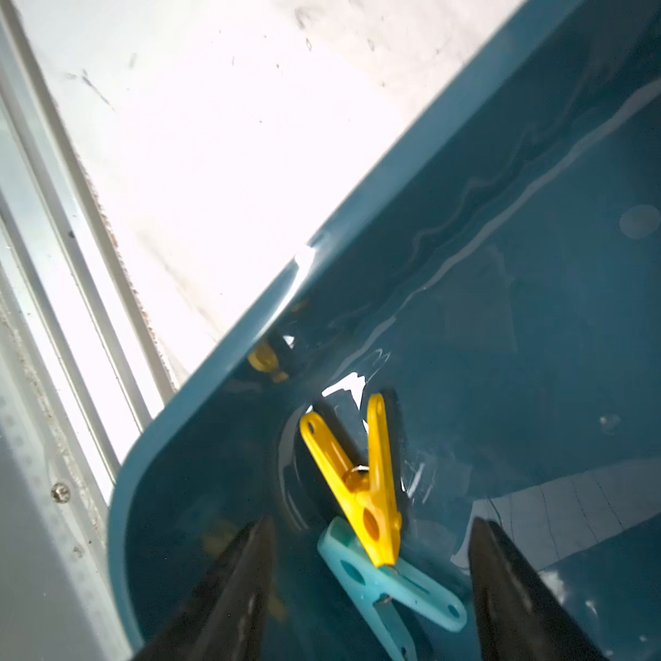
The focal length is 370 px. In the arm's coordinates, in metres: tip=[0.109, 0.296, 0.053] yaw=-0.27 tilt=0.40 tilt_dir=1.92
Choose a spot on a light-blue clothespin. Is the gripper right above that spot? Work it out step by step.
Light-blue clothespin: at (389, 584)
Where the gripper would land: (401, 467)
Error right in the picture ≈ -0.002 m
Error up in the picture ≈ -0.037 m
Picture right, in the arm's axes = (cos(yaw), sin(yaw)) = (cos(-0.27), sin(-0.27)) = (0.964, -0.267)
Picture up, in the arm's axes = (-sin(yaw), cos(yaw)) = (0.267, 0.964)
Move = error right * picture right + error up * picture up = -0.002 * (0.964, -0.267) + (-0.037) * (0.267, 0.964) = (-0.012, -0.035) m
Target = tip + move = (0.109, 0.296) + (-0.012, -0.035) = (0.097, 0.261) m
Length of the move = sqrt((-0.012)^2 + (-0.035)^2) = 0.037 m
Lined up (within 0.02 m)? 0.037 >= 0.02, so no
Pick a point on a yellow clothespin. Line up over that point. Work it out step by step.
Yellow clothespin: at (360, 487)
Where the gripper would land: (401, 467)
Error right in the picture ≈ -0.013 m
Error up in the picture ≈ -0.006 m
Picture right, in the arm's axes = (cos(yaw), sin(yaw)) = (cos(-0.27), sin(-0.27)) = (0.964, -0.267)
Picture up, in the arm's axes = (-sin(yaw), cos(yaw)) = (0.267, 0.964)
Move = error right * picture right + error up * picture up = -0.013 * (0.964, -0.267) + (-0.006) * (0.267, 0.964) = (-0.014, -0.002) m
Target = tip + move = (0.109, 0.296) + (-0.014, -0.002) = (0.095, 0.294) m
Length of the move = sqrt((-0.014)^2 + (-0.002)^2) = 0.014 m
Lined up to begin with (within 0.02 m)? 0.014 < 0.02, so yes
